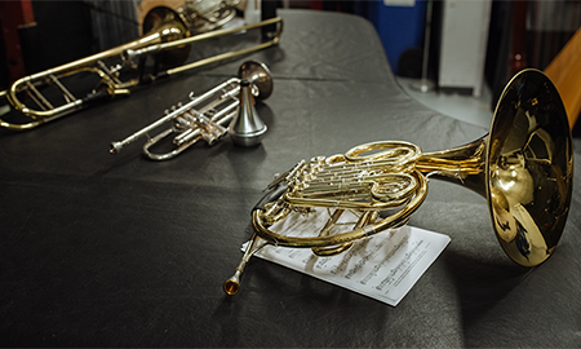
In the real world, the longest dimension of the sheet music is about twenty-eight centimetres.
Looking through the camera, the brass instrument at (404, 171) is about one hundred seventeen centimetres away.
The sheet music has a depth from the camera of one hundred seventeen centimetres.
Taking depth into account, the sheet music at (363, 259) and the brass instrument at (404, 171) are fourteen centimetres apart.
